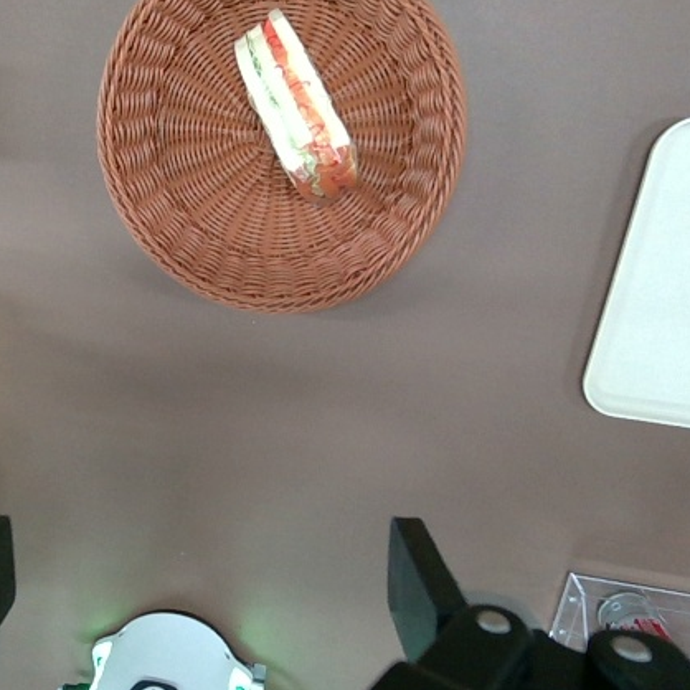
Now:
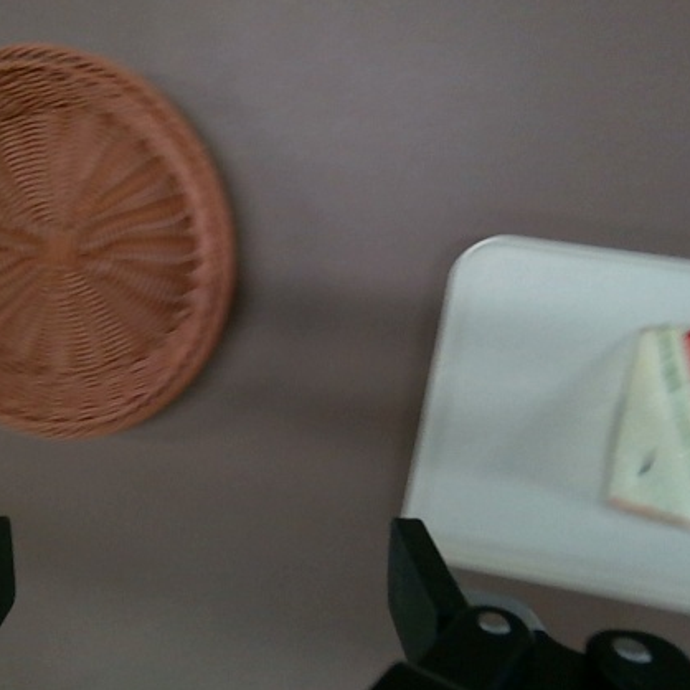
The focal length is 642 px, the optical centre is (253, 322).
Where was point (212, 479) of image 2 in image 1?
[403, 353]
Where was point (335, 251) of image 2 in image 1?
[539, 134]
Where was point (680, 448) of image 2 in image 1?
out of view
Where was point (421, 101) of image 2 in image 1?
out of view
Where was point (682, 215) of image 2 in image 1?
out of view
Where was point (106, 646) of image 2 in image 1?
[289, 513]
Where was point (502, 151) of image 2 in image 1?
out of view
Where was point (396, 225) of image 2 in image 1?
[600, 108]
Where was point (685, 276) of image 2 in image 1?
out of view
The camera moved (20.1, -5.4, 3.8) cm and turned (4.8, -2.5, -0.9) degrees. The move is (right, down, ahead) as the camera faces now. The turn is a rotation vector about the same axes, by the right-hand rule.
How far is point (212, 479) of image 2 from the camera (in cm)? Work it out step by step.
Same point in image 1: (403, 353)
Lens distortion: small
Corrected for the turn = (403, 353) rotated by (-4.8, 2.5, 0.9) degrees = (433, 411)
Shift in x = 433 - 212 = 221 px
Pixels from centre = 433 - 253 = 180 px
Depth = (focal length * move right - pixels from centre * move ahead) / shift = (642 * 20.1 - 180 * 3.8) / 221 = (12904.2 - 684) / 221 = 12220.2 / 221 = 55.3 cm
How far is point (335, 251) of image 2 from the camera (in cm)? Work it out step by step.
Same point in image 1: (539, 134)
Lens distortion: small
Corrected for the turn = (539, 134) rotated by (-4.8, 2.5, 0.9) degrees = (569, 193)
Shift in x = 569 - 335 = 234 px
Pixels from centre = 569 - 253 = 316 px
Depth = (focal length * move right - pixels from centre * move ahead) / shift = (642 * 20.1 - 316 * 3.8) / 234 = (12904.2 - 1200.8) / 234 = 11703.4 / 234 = 50.0 cm
